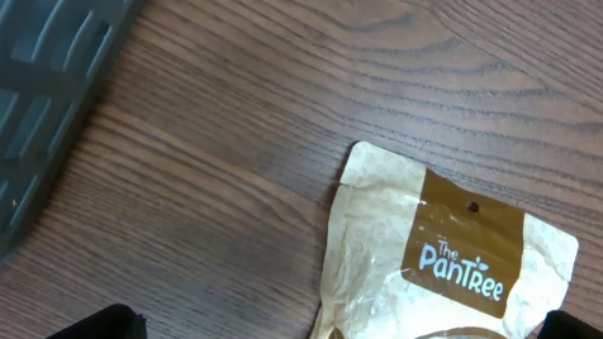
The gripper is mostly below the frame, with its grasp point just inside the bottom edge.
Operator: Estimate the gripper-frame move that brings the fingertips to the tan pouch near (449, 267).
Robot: 6.0 centimetres right; 6.2 centimetres down; 10.4 centimetres forward
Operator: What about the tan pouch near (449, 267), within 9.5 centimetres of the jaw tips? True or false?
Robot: False
